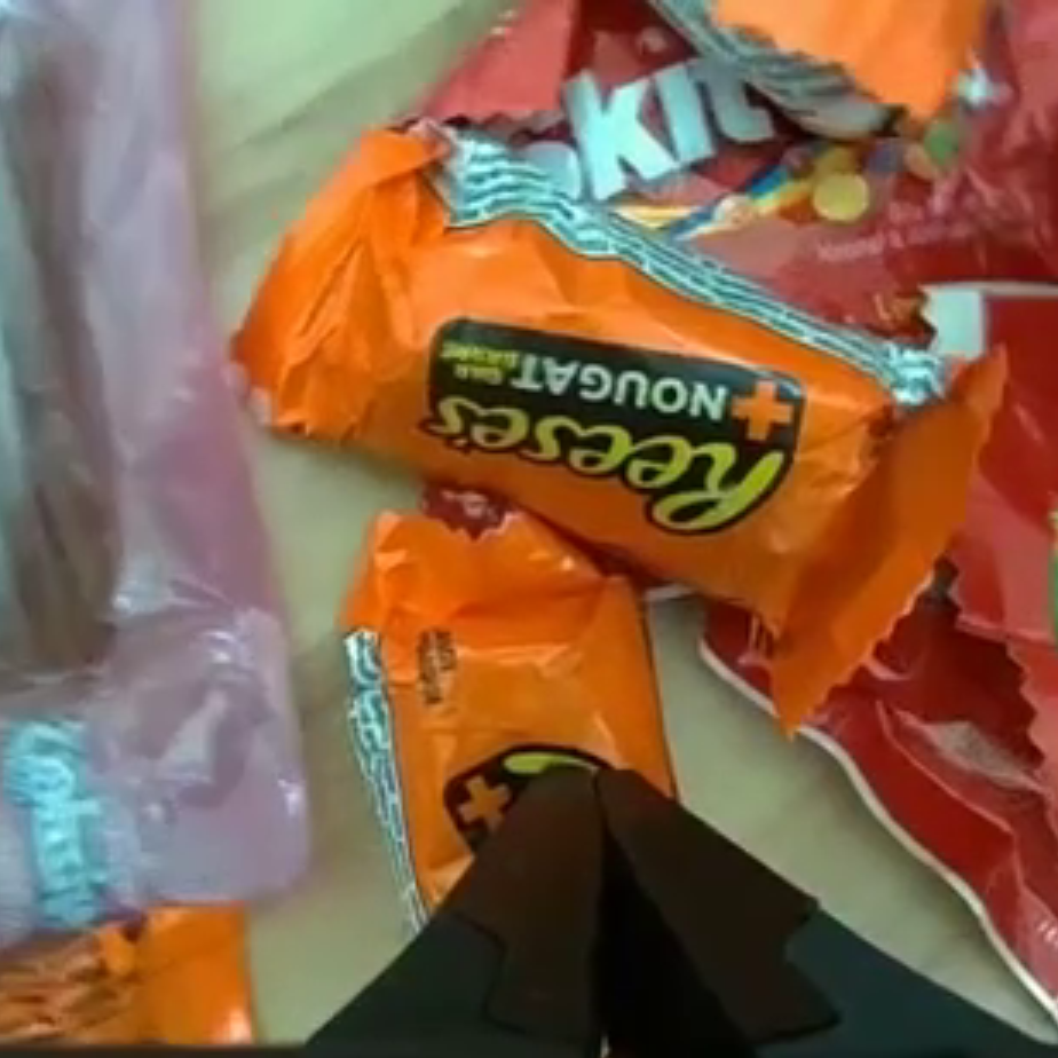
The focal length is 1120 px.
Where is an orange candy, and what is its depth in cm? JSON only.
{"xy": [496, 671], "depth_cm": 10.7}
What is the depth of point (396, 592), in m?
0.111
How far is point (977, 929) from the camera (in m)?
0.133
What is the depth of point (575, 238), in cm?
10.3
